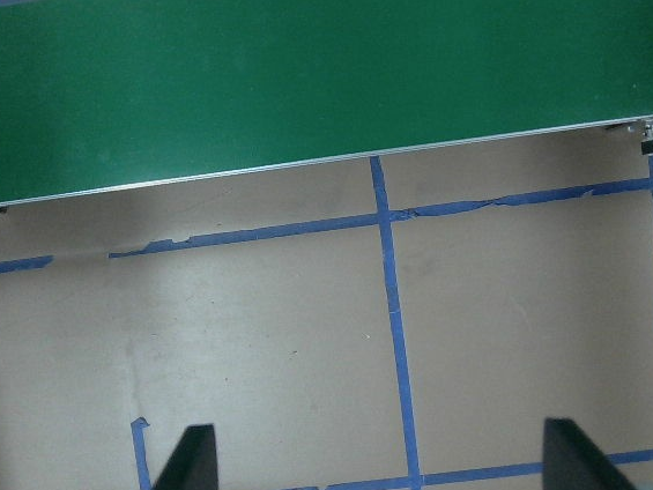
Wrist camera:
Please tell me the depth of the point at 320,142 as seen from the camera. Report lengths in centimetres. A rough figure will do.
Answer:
40cm.
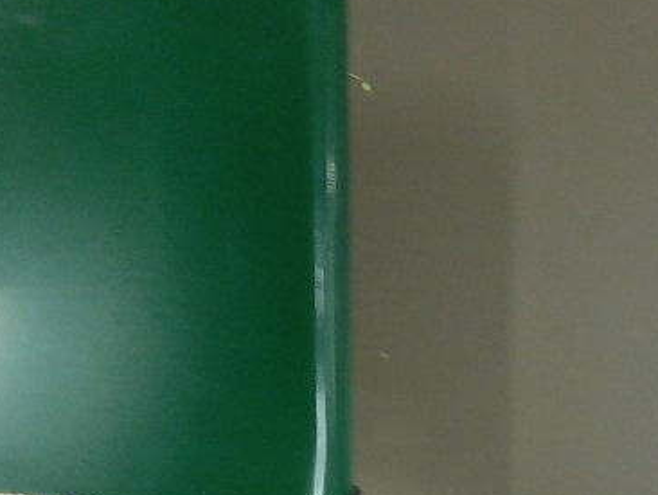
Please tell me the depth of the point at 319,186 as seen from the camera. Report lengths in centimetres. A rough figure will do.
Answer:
23cm.
